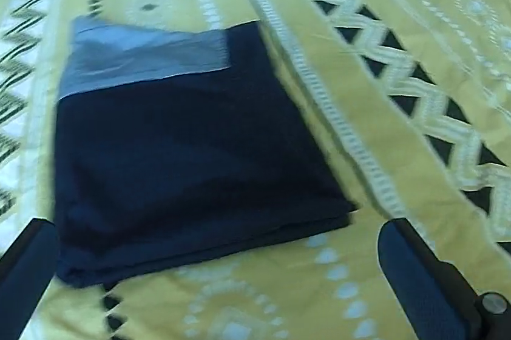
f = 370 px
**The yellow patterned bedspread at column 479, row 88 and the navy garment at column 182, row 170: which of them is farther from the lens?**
The yellow patterned bedspread is more distant.

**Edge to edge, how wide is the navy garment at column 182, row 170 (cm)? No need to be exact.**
About 25 centimeters across.

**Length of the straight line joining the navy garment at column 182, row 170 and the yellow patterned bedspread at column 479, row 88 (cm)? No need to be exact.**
Around 41 centimeters.

